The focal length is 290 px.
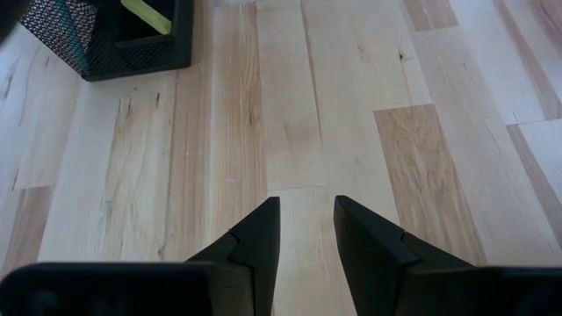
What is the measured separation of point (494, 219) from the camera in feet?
0.599

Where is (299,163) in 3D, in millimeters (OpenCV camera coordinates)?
(13, 2, 214)

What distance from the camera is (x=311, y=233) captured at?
19.3 cm

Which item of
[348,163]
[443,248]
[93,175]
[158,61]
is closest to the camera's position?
[443,248]

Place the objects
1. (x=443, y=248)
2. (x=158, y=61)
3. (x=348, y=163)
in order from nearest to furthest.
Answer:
(x=443, y=248)
(x=348, y=163)
(x=158, y=61)

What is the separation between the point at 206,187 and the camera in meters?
0.216

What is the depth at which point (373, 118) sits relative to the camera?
0.221 meters

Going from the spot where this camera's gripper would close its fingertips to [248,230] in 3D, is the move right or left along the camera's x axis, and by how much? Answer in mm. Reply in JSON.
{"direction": "left", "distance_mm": 19}

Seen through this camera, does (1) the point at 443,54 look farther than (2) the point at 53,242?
Yes

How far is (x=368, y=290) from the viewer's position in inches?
2.95

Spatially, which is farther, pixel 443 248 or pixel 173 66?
pixel 173 66

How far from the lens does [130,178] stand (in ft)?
0.742

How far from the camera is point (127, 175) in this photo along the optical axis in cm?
22.7

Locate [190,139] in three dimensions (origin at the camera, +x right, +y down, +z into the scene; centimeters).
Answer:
(-7.6, -1.8, 23.4)

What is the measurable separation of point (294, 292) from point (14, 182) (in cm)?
25.0

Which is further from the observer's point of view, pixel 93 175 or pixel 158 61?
pixel 158 61

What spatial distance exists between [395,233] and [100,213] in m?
0.223

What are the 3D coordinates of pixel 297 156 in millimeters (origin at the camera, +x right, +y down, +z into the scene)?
(11, -3, 217)

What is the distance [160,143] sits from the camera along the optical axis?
0.773 ft

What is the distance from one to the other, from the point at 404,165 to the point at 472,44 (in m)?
0.130

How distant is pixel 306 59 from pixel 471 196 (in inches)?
6.60

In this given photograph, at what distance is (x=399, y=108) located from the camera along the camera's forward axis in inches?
8.74

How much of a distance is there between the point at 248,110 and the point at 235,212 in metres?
0.086

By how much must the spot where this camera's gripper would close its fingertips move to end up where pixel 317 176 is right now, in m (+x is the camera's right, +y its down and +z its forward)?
(0.015, -0.007, 0.099)

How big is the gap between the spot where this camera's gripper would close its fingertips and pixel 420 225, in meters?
0.114

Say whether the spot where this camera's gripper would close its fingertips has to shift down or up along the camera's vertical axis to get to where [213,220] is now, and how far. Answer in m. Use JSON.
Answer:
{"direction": "down", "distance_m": 0.024}

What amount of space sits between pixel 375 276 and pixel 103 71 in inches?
11.40
